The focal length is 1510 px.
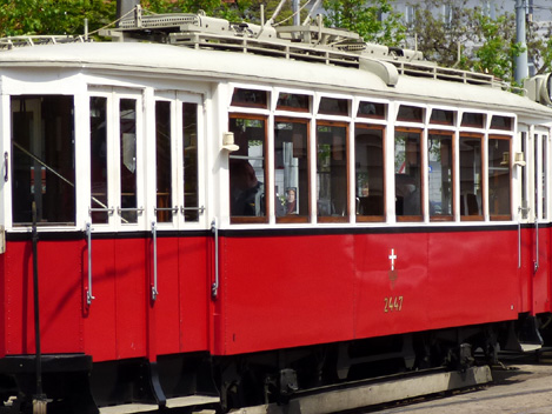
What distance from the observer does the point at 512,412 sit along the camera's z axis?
13.5 m

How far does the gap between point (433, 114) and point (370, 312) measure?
213cm

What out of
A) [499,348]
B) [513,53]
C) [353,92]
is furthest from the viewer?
[513,53]

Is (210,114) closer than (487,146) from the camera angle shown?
Yes

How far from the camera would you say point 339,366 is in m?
13.6

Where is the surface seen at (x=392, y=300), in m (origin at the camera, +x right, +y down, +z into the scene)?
(1.06, 0.86, 13.77)

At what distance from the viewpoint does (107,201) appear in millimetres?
10948

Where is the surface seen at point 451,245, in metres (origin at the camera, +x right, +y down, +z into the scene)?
(1.71, 0.37, 14.67)

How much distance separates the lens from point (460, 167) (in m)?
14.9

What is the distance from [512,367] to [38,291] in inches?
362

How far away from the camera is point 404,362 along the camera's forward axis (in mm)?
14859

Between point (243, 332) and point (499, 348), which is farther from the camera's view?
point (499, 348)

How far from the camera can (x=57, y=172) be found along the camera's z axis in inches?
424

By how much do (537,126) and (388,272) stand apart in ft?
12.4

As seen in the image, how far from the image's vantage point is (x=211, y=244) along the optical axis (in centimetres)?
1156

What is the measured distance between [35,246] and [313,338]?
3.02 metres

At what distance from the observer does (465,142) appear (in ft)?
49.0

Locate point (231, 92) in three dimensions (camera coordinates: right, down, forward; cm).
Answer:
(-34, -88, 1169)

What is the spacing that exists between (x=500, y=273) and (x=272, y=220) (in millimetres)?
4216

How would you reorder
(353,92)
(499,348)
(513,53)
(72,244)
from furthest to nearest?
1. (513,53)
2. (499,348)
3. (353,92)
4. (72,244)

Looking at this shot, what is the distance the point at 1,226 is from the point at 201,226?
159 centimetres

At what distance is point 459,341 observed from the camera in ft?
50.5

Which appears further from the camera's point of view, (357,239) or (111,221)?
(357,239)
